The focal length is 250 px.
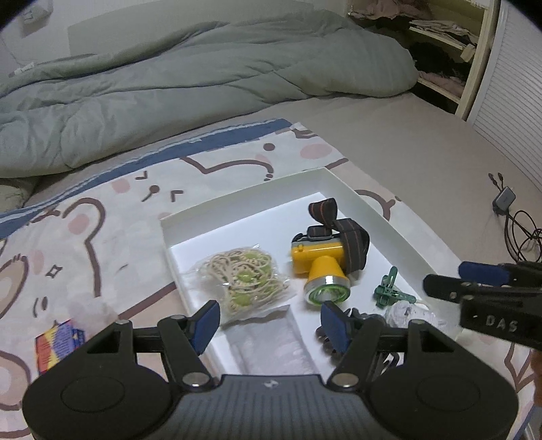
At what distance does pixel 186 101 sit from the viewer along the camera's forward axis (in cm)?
53.6

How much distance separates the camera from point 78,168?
18.89 inches

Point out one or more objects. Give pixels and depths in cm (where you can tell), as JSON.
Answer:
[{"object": "yellow headlamp", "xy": [318, 261], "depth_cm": 28.2}, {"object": "colourful small packet", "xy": [58, 345]}, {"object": "green clothes peg", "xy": [390, 291], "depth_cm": 28.4}, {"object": "white cord ball", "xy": [407, 313]}, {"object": "white shallow box", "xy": [400, 234]}, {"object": "white wad", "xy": [88, 311], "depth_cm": 22.0}]

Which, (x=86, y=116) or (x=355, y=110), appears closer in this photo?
(x=86, y=116)

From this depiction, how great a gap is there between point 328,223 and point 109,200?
14.08 inches

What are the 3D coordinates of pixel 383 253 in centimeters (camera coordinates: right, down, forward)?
(16.4, 0.7, 34.7)

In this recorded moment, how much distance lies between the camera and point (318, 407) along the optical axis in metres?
0.05

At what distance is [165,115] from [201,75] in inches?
6.05

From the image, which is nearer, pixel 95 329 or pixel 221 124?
pixel 95 329

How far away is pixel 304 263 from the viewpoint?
0.29 meters

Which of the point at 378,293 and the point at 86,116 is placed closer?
the point at 378,293

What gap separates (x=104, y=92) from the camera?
18.45 inches

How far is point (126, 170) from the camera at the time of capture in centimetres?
41.7

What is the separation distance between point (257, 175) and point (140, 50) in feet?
2.26

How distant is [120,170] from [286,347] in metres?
0.45

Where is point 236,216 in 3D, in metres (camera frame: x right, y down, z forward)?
(-0.051, -0.047, 0.368)

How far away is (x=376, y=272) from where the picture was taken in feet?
1.08

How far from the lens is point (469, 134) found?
2.382 feet
